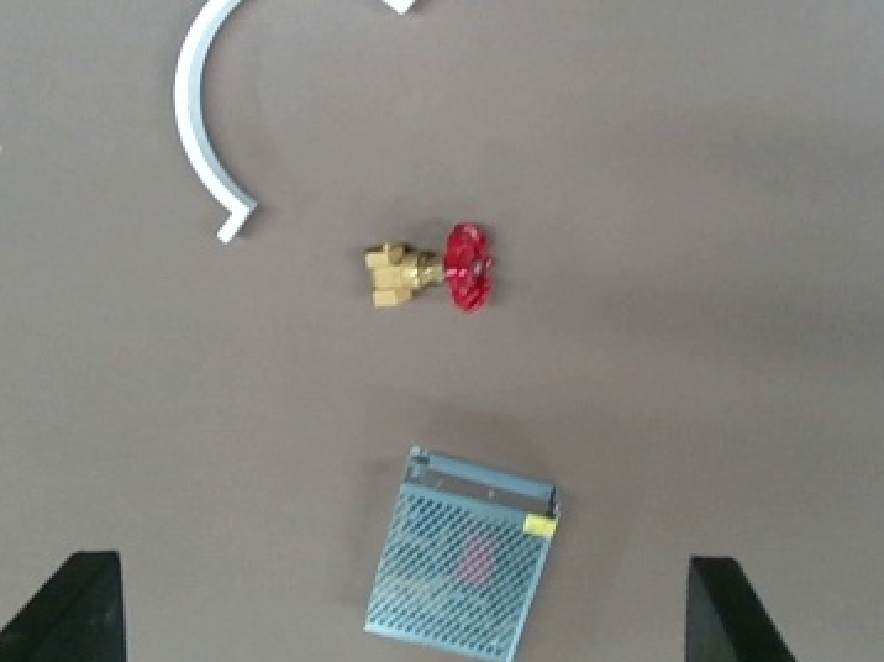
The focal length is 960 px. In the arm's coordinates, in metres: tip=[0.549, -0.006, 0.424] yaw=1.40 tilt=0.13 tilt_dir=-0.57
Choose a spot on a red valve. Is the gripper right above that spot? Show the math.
Red valve: pixel (470, 263)
Going straight down, the gripper lands at: (481, 206)
Error right in the image ≈ -0.007 m
Error up in the image ≈ -0.027 m
Image right, in the arm's axes = (cos(yaw), sin(yaw)) = (cos(1.40), sin(1.40)) = (0.170, 0.985)
Image up, in the arm's axes = (-sin(yaw), cos(yaw)) = (-0.985, 0.170)
Move = error right × image right + error up × image up = -0.007 × (0.170, 0.985) + (-0.027) × (-0.985, 0.170) = (0.025, -0.011) m
New position = tip + move = (0.549, -0.006) + (0.025, -0.011) = (0.574, -0.017) m
Length of the move = √(0.025² + (-0.011)²) = 0.027 m
Lined up (within 0.02 m)? 0.027 ≥ 0.02, so no
